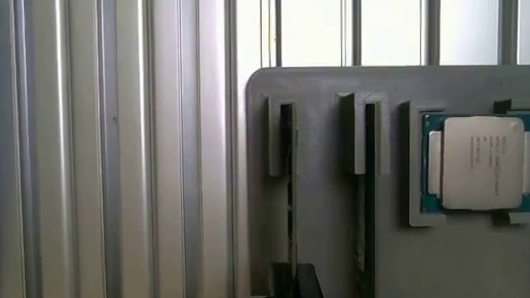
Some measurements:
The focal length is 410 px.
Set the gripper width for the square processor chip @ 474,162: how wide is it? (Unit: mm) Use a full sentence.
The span of the square processor chip @ 474,162 from edge to edge is 38 millimeters.
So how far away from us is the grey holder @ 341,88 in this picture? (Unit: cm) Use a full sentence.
The distance from the camera to the grey holder @ 341,88 is 19.1 centimeters.
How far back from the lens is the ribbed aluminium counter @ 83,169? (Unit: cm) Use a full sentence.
Relative to the camera, the ribbed aluminium counter @ 83,169 sits at a depth of 19.8 centimeters.
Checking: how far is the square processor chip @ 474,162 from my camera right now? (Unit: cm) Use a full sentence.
The square processor chip @ 474,162 is at a depth of 17.9 centimeters.
